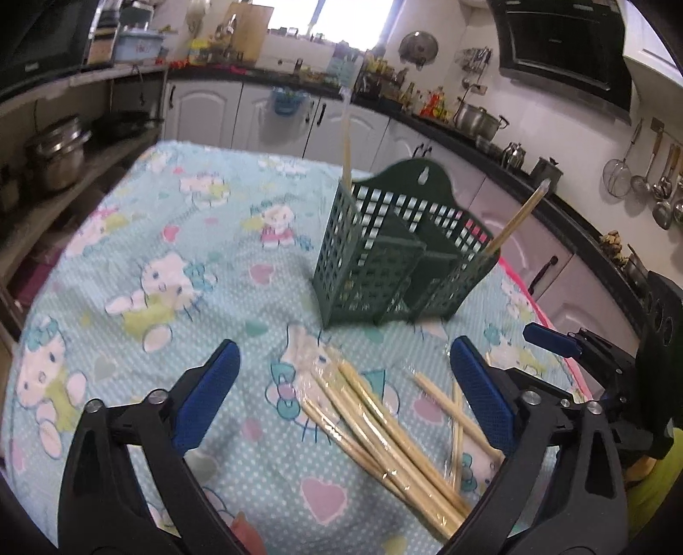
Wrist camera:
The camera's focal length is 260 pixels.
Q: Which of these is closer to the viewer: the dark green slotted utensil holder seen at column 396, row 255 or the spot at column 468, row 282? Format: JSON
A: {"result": "dark green slotted utensil holder seen at column 396, row 255"}
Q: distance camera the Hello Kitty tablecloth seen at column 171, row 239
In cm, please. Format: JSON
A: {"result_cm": 26.6}
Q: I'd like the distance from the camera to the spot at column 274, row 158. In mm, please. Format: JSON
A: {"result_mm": 553}
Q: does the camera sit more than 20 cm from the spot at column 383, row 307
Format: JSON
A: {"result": true}
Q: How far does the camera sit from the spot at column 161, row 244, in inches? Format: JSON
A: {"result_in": 10.0}
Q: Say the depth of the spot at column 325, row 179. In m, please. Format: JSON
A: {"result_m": 0.529}
